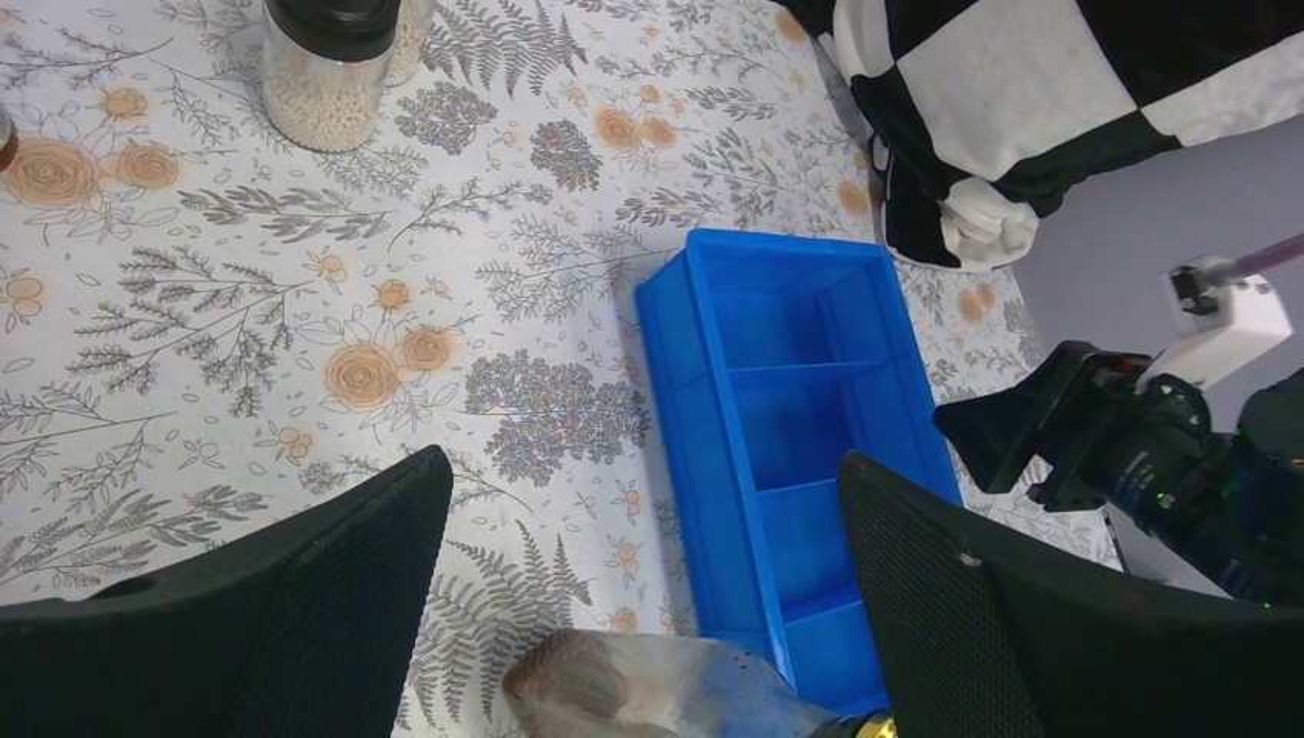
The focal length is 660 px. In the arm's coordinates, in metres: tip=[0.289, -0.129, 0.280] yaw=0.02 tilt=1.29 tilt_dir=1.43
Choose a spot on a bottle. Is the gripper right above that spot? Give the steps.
Bottle: at (328, 46)
Going straight down, the gripper lands at: (416, 561)
Gap right in the image ≈ -0.093 m
Gap up in the image ≈ 0.241 m
Image right, in the arm's axes = (cos(yaw), sin(yaw)) = (cos(0.02), sin(0.02)) = (1.000, 0.020)
Image up, in the arm's axes = (-sin(yaw), cos(yaw)) = (-0.020, 1.000)
Move = gap right * image right + gap up * image up = -0.093 * (1.000, 0.020) + 0.241 * (-0.020, 1.000) = (-0.098, 0.239) m
New position = tip + move = (0.289, -0.129) + (-0.098, 0.239) = (0.191, 0.110) m
Length of the move = sqrt((-0.098)^2 + 0.239^2) = 0.258 m
Lined up (within 0.02 m)? 0.258 >= 0.02, so no
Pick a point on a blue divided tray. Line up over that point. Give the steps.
Blue divided tray: at (840, 372)
Going straight down, the gripper lands at: (416, 561)
Gap right in the image ≈ 0.290 m
Gap up in the image ≈ 0.153 m
Image right, in the arm's axes = (cos(yaw), sin(yaw)) = (cos(0.02), sin(0.02)) = (1.000, 0.020)
Image up, in the arm's axes = (-sin(yaw), cos(yaw)) = (-0.020, 1.000)
Move = gap right * image right + gap up * image up = 0.290 * (1.000, 0.020) + 0.153 * (-0.020, 1.000) = (0.287, 0.159) m
New position = tip + move = (0.289, -0.129) + (0.287, 0.159) = (0.576, 0.030) m
Length of the move = sqrt(0.287^2 + 0.159^2) = 0.328 m
Lined up already (within 0.02 m)? 0.328 >= 0.02, so no
